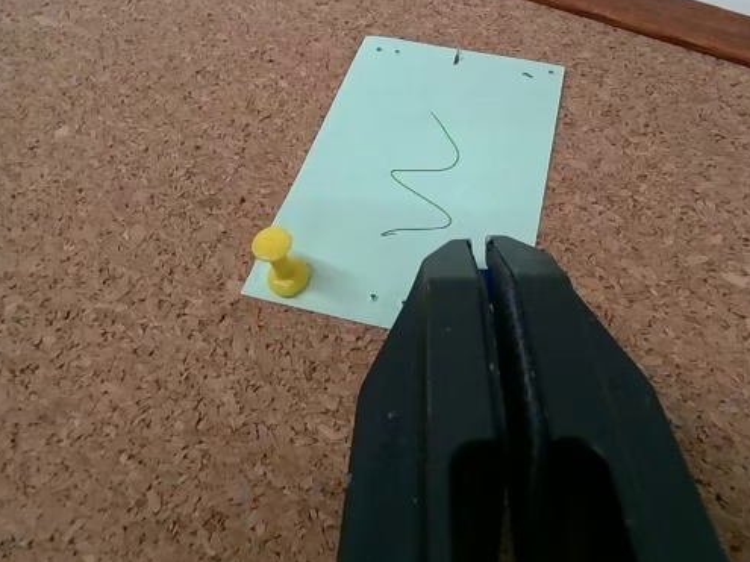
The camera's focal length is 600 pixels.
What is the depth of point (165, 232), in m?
0.116
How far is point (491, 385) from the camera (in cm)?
6.4
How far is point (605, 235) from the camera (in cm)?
11.4
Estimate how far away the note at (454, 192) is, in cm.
12.6
